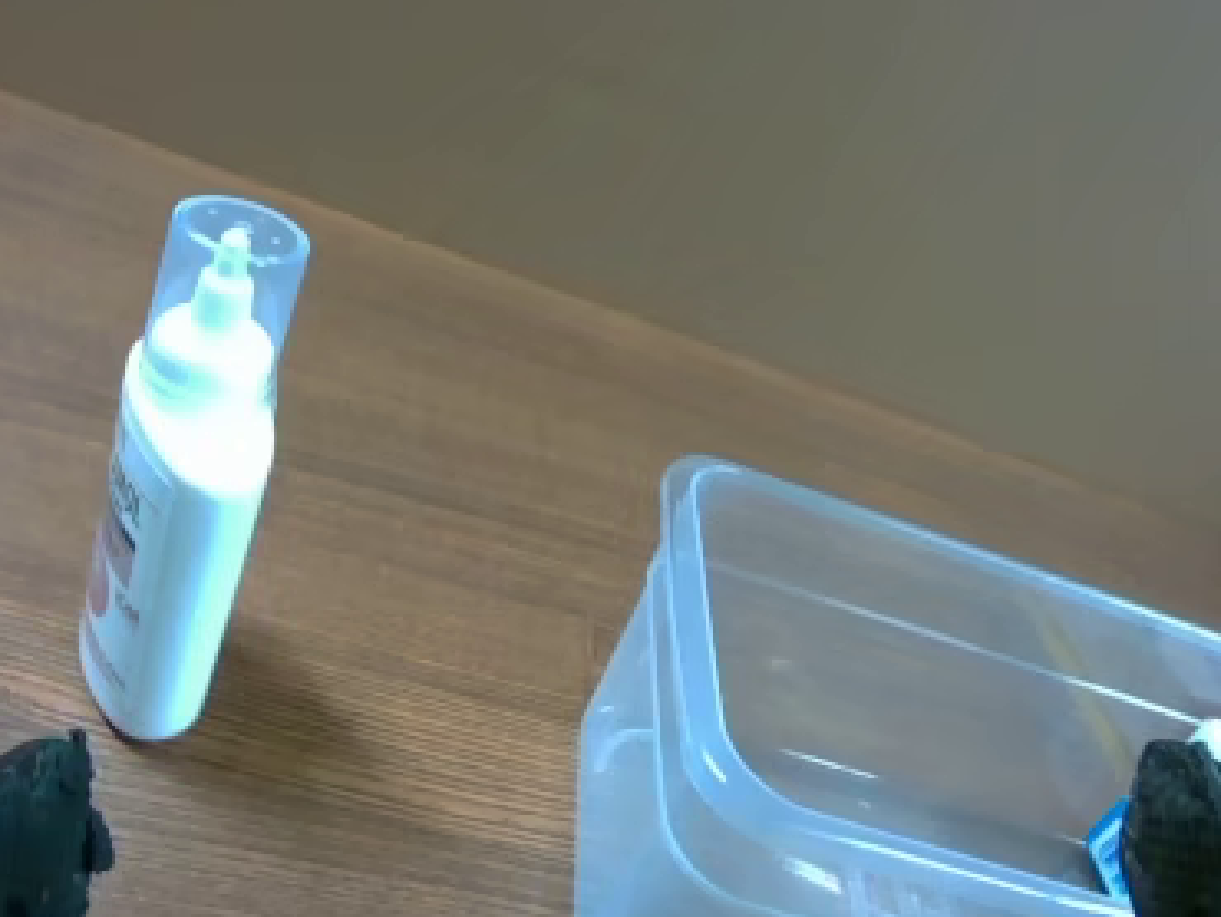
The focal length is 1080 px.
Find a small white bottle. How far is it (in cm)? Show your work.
Location: (199, 377)
Edge pixels: (113, 455), (266, 482)
Size in pixels = √((266 − 113)² + (482 − 455)²) = 155 px
Physical size ≈ 3.4 cm
Depth = focal length × physical size / size in pixels = 1080 × 3.4 / 155 = 23.7 cm
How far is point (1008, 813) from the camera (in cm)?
38.7
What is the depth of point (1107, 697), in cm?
35.6
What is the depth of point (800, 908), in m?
0.22
